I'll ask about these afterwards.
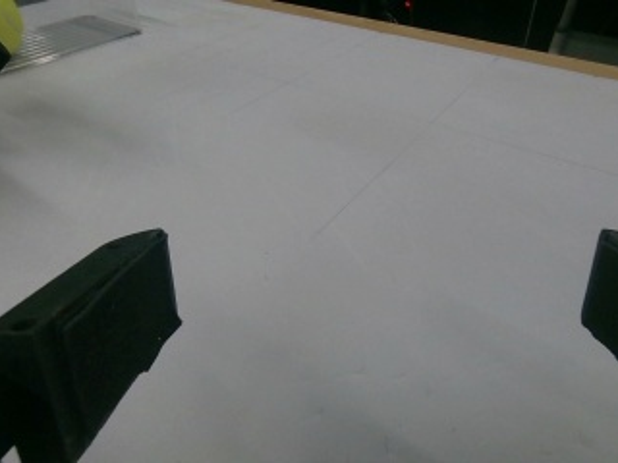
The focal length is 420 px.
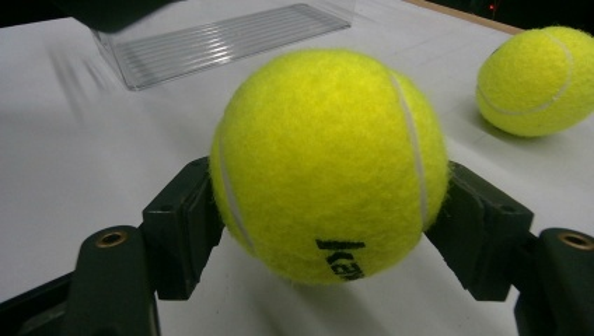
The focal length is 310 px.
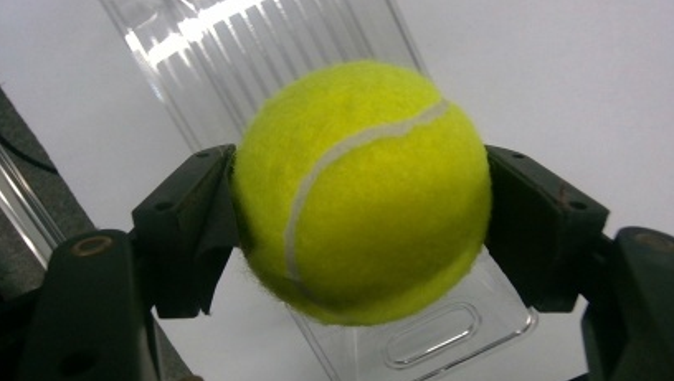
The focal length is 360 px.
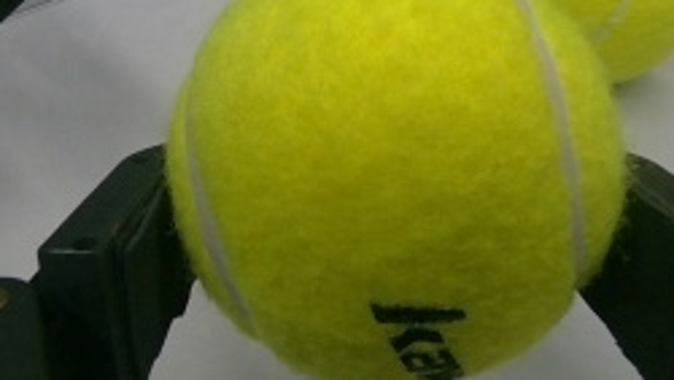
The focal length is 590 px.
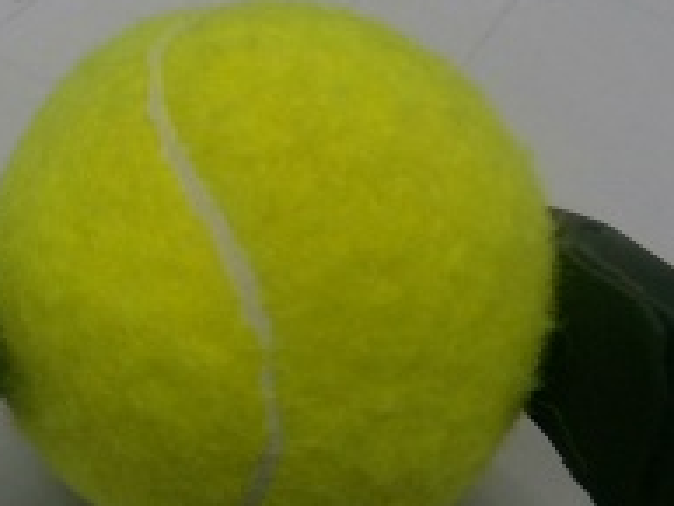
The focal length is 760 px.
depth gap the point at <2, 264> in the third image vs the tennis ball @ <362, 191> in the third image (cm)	70
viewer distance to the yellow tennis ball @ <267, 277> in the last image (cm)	6
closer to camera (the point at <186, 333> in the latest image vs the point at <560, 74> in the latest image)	point at <186, 333> in the latest image
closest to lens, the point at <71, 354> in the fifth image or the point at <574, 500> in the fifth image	point at <71, 354> in the fifth image
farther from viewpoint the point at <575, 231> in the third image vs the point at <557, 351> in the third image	point at <557, 351> in the third image
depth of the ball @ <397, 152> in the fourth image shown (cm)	5
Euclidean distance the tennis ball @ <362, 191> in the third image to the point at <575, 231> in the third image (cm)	5
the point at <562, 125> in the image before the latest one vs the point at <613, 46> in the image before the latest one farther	point at <613, 46> in the image before the latest one
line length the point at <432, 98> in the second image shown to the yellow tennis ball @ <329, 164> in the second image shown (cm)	22
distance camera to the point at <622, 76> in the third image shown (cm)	21
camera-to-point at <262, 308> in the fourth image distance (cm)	6
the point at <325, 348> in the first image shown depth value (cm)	15
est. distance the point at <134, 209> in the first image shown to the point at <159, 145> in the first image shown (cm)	6
